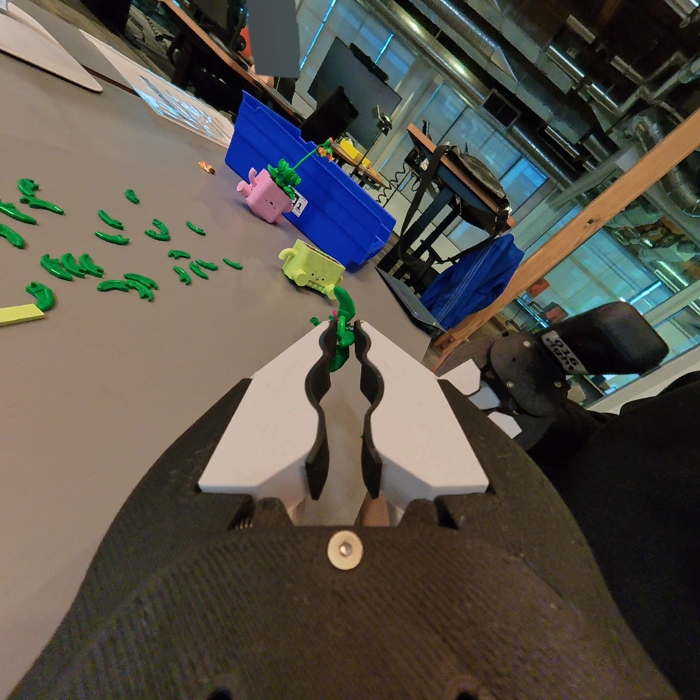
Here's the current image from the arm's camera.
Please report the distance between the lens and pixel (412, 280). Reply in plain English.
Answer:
Roughly 226.6 cm from the viewpoint.
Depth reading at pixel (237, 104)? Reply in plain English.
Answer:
Looks like 212.8 cm.
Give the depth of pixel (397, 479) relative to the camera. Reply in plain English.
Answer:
Close to 6.8 cm.
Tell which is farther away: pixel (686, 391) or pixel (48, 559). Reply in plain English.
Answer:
Pixel (686, 391) is the more distant one.
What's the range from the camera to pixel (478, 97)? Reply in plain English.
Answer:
Around 488.5 cm.
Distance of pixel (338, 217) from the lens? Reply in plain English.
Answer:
Depth: 47.3 cm.
